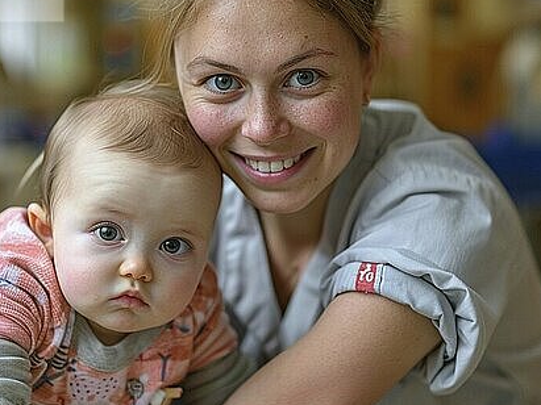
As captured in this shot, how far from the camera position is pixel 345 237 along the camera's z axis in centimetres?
93

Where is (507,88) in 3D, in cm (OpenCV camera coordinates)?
(64, -31, 318)

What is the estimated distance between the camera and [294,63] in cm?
80

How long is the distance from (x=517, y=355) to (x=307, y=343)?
26 cm

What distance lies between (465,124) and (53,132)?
2.80m

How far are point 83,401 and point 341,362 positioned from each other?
180mm

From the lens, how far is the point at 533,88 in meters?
2.97

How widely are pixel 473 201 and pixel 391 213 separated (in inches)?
2.4

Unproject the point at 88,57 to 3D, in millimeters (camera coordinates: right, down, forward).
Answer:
(-424, -339, 2748)

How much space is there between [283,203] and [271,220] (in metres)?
0.14

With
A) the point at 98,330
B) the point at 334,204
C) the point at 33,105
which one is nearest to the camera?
the point at 98,330

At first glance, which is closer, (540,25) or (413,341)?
(413,341)

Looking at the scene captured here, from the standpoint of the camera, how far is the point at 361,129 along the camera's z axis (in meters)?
0.97

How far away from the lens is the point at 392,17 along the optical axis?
0.91 meters

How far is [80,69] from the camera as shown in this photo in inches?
101

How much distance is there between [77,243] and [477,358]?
0.96 feet

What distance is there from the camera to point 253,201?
0.87 metres

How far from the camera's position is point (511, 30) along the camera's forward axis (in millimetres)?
3352

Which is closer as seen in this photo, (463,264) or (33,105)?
(463,264)

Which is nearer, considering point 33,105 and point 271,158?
point 271,158

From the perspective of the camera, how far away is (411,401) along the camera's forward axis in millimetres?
944

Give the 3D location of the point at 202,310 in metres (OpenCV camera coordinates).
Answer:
(-0.05, 0.08, 0.86)

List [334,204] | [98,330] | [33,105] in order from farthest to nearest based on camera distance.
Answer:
[33,105], [334,204], [98,330]
